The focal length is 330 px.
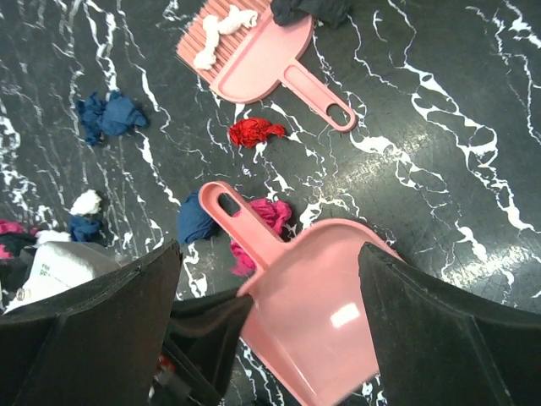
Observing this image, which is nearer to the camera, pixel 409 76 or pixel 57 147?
pixel 409 76

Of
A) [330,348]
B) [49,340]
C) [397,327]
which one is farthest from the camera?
[330,348]

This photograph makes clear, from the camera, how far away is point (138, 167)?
371 millimetres

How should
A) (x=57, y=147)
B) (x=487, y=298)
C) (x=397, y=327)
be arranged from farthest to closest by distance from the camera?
(x=57, y=147) > (x=487, y=298) > (x=397, y=327)

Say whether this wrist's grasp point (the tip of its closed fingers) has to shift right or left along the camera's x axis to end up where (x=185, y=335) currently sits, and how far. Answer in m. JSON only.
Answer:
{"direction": "left", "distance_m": 0.045}

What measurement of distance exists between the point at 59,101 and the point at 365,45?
376 mm

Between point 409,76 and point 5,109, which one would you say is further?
point 5,109

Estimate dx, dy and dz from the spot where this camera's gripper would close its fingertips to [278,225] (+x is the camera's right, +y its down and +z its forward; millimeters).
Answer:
(8, -3, 147)

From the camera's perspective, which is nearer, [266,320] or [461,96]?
[461,96]

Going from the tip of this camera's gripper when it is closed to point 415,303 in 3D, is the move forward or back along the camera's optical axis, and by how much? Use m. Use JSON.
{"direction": "back", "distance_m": 0.060}

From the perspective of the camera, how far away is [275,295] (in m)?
0.284

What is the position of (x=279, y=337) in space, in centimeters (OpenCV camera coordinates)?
(0.7, 11.4, 28.7)

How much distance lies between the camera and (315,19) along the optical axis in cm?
28.8

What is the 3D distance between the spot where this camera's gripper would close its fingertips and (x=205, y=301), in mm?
113

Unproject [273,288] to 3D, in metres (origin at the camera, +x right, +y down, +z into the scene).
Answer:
(0.002, 0.069, 0.281)

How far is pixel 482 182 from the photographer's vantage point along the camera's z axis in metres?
0.247

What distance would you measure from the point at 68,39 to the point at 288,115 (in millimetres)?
316

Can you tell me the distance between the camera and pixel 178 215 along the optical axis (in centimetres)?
32.9

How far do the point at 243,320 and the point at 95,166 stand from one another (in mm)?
271

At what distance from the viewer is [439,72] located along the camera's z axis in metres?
0.256

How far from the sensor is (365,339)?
26.3 centimetres

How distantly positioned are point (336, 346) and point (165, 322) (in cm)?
18.9

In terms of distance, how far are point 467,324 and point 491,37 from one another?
0.262 m

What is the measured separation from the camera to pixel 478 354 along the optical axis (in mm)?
62

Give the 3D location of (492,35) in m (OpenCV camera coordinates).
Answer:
(0.164, -0.127, 0.242)

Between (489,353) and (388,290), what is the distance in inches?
1.96

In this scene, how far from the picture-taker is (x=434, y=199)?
0.259 m
